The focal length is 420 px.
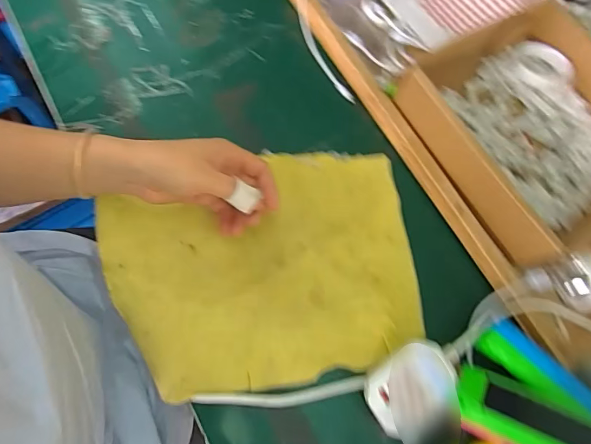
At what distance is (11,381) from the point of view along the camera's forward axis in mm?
245

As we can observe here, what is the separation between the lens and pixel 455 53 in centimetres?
41.4

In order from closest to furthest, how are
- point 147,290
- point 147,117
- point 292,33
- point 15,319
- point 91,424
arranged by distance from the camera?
1. point 15,319
2. point 91,424
3. point 147,290
4. point 147,117
5. point 292,33

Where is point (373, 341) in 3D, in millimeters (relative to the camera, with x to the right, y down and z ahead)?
(68, 103, 391)

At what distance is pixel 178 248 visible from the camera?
1.288ft

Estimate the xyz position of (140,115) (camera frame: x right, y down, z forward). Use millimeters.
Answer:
(-164, -114, 422)

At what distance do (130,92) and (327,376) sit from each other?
34.0 centimetres

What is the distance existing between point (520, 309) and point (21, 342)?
0.393 metres

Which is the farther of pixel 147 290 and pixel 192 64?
pixel 192 64

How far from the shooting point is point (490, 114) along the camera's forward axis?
0.451 metres

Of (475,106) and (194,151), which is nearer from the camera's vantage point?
(194,151)

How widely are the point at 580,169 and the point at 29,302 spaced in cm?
51.0

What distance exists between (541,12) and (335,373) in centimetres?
40.4

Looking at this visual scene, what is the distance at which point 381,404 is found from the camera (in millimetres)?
360

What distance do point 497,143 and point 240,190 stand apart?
0.283 m

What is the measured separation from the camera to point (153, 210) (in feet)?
1.293

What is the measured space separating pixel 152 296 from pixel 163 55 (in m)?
0.258

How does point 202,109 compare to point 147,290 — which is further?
point 202,109

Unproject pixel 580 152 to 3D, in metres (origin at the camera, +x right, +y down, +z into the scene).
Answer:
(0.295, -0.075, 0.446)

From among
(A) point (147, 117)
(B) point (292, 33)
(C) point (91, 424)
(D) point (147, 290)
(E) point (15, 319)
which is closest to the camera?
(E) point (15, 319)

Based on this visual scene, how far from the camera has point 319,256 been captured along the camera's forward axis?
403mm

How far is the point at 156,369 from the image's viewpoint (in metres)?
0.368

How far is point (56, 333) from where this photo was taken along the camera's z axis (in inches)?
11.64
